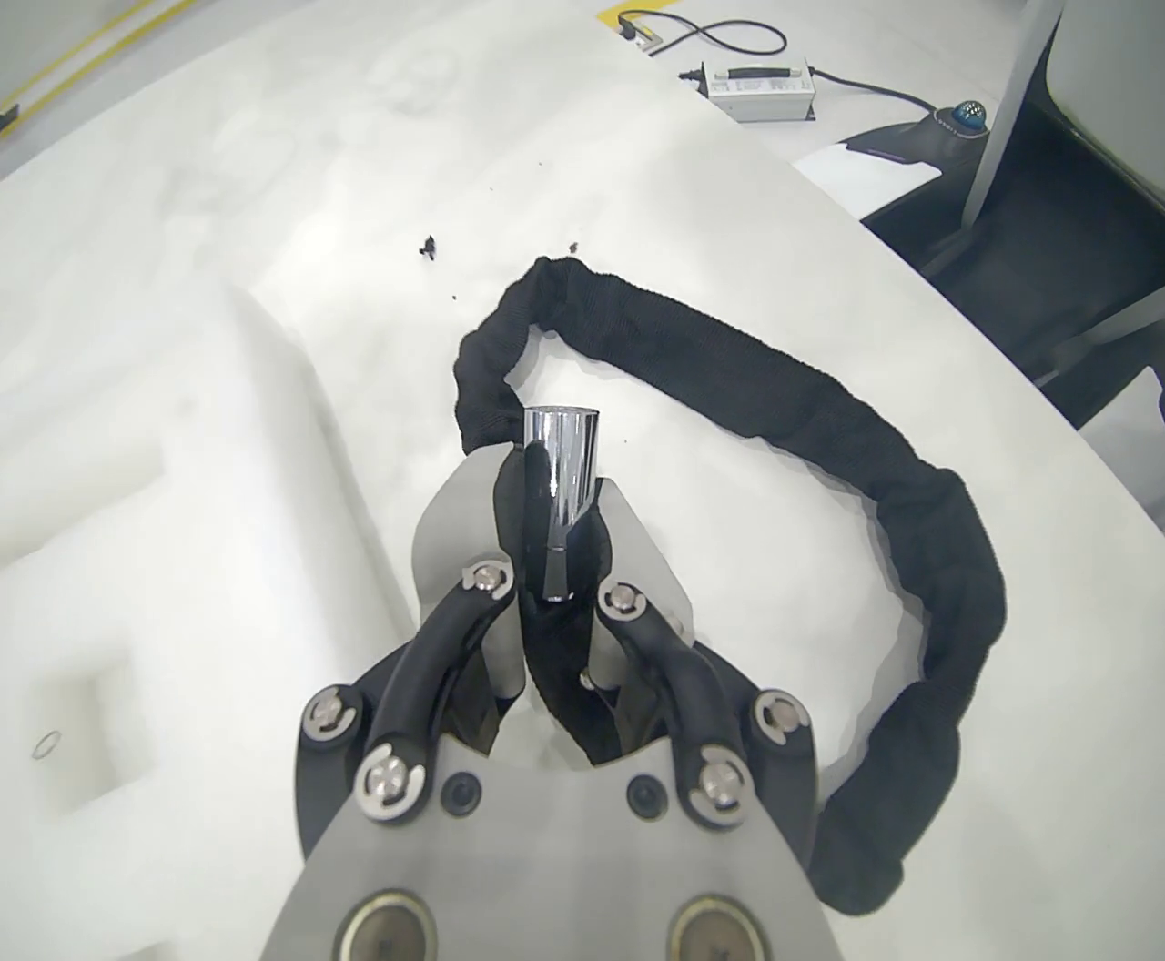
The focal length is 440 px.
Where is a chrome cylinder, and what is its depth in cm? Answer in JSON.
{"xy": [560, 435], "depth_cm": 11.2}
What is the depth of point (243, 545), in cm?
14.2
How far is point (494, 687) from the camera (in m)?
0.092
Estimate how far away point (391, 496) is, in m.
0.180
